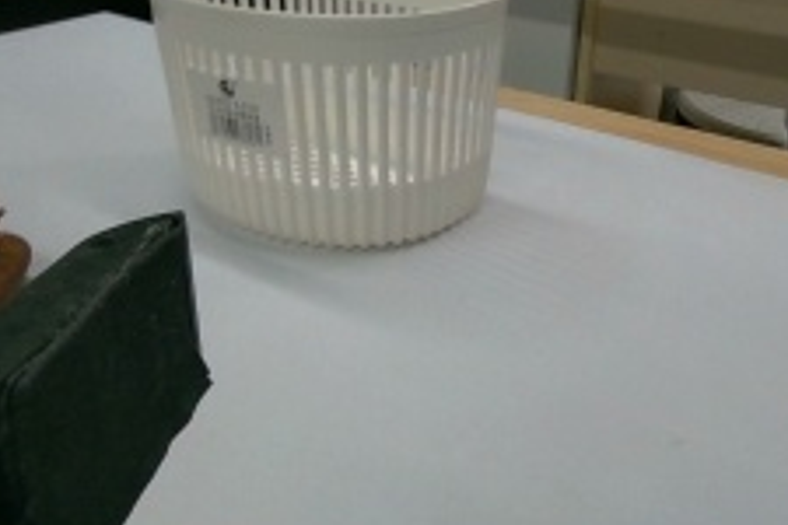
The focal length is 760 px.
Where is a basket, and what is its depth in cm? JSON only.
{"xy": [327, 50], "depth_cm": 27.7}
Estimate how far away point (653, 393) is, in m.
0.249
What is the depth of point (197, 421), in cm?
23.0
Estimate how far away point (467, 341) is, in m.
0.270
